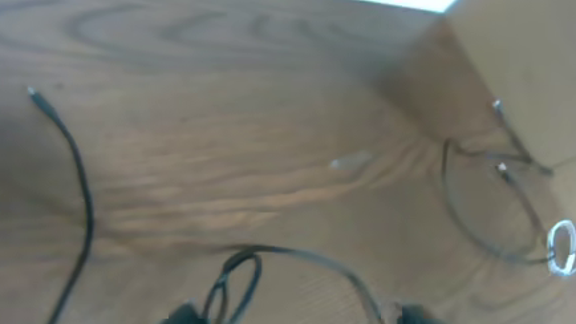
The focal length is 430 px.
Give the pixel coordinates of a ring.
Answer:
[495,207]

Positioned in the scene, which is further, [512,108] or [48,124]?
[512,108]

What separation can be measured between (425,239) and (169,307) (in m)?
0.354

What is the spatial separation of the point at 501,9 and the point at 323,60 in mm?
467

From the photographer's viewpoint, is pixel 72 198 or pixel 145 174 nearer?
pixel 72 198

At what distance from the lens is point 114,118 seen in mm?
421

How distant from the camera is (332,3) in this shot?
0.743m

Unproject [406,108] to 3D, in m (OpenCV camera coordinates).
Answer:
(0.195, -0.088, 0.703)

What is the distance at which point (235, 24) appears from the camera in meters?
0.583

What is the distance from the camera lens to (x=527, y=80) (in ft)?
2.787

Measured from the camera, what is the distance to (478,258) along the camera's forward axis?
61.2 centimetres

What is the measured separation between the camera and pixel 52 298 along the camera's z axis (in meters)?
0.319

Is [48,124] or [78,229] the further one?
[48,124]

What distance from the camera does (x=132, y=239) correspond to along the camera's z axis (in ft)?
1.219

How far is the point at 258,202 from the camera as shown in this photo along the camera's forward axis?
45.9cm

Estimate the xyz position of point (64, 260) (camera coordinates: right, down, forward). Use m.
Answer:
(-0.174, 0.077, 0.336)

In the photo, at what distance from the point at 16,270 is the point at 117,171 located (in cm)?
11.4

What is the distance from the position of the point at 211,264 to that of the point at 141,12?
0.305 metres
